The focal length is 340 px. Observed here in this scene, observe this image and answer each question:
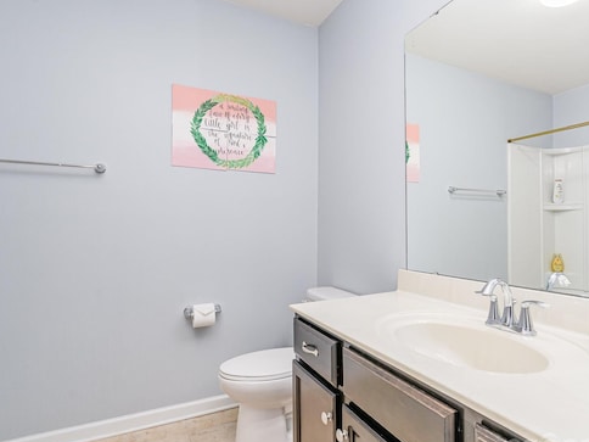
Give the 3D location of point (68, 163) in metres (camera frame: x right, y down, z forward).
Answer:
(-1.09, -0.28, 1.81)

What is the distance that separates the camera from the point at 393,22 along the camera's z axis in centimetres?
155

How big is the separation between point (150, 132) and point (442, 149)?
1500 millimetres

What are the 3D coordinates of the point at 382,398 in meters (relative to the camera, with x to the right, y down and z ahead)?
(0.21, 0.42, 0.79)

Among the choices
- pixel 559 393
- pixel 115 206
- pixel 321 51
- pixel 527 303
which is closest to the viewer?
pixel 559 393

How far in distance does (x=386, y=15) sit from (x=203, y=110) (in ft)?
3.58

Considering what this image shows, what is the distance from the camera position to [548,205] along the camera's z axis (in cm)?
96

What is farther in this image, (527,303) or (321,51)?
(321,51)

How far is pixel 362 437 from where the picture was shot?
0.87m

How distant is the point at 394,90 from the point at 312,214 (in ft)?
3.21

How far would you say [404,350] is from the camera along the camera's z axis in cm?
79

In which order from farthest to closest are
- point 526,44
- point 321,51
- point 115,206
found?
point 321,51 → point 115,206 → point 526,44

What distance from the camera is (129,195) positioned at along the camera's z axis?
74.8 inches

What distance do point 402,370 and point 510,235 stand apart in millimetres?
666

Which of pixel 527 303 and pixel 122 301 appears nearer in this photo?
pixel 527 303

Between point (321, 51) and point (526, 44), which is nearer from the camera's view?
point (526, 44)

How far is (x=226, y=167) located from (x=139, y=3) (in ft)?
3.14

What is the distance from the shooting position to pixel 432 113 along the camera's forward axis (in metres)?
1.37

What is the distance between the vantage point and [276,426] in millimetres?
1661

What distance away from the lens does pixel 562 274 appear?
90 centimetres

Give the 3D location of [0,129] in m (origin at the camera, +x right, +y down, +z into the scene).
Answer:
(-1.32, -0.41, 1.71)

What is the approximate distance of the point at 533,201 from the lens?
1007 mm

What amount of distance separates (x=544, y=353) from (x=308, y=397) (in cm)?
73
